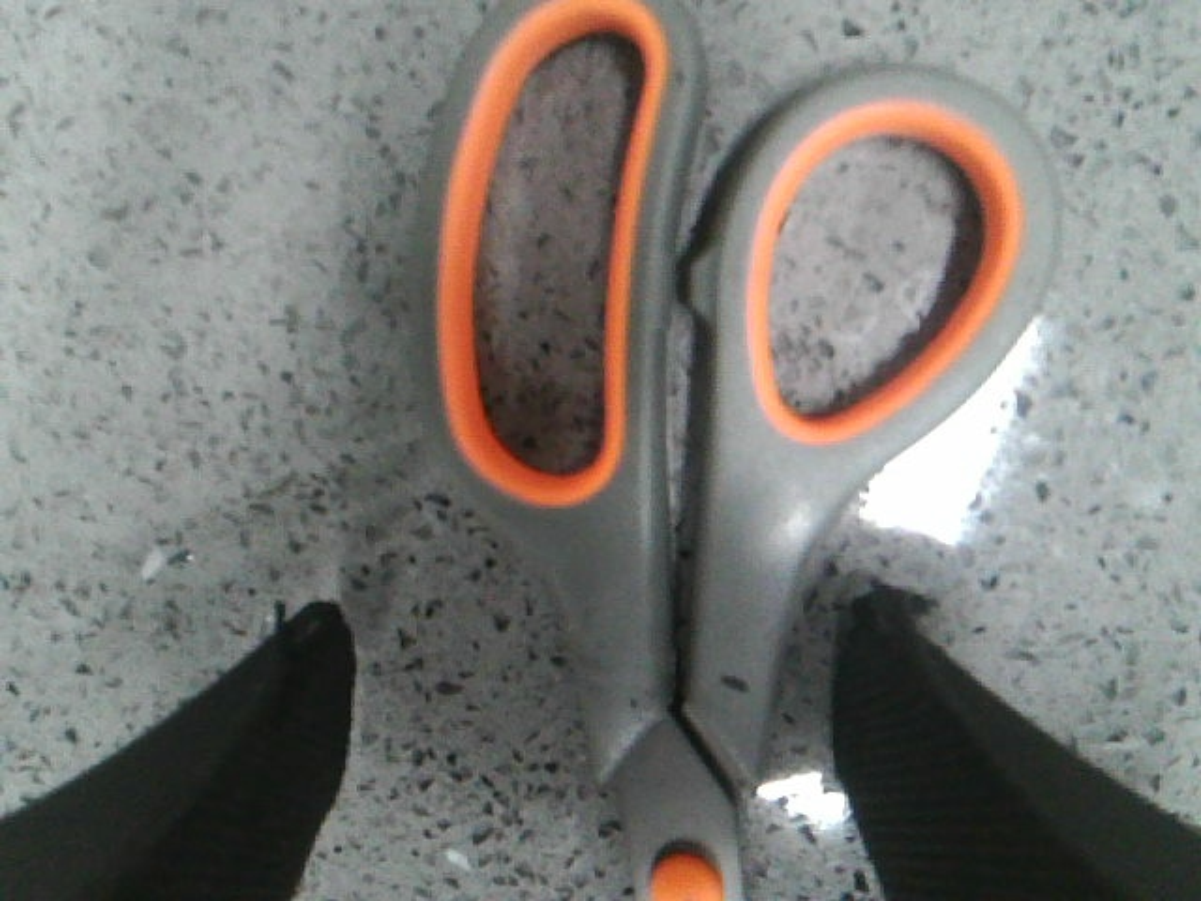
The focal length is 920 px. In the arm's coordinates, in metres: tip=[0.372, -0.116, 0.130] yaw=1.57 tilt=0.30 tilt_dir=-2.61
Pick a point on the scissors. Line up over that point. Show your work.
Scissors: pixel (678, 733)
Spot straight below the gripper: (607, 651)
Offset right in the image ≈ 0.010 m
Offset up in the image ≈ -0.011 m
Image right, in the arm's axes = (cos(yaw), sin(yaw)) = (cos(1.57), sin(1.57)) = (0.001, 1.000)
Image up, in the arm's axes = (-sin(yaw), cos(yaw)) = (-1.000, 0.001)
Move = offset right * image right + offset up * image up = 0.010 * (0.001, 1.000) + (-0.011) * (-1.000, 0.001) = (0.011, 0.010) m
Target = tip + move = (0.372, -0.116) + (0.011, 0.010) = (0.383, -0.106) m
Length of the move = sqrt(0.011^2 + 0.010^2) = 0.015 m
Lined up to begin with (within 0.02 m)? 0.015 < 0.02, so yes
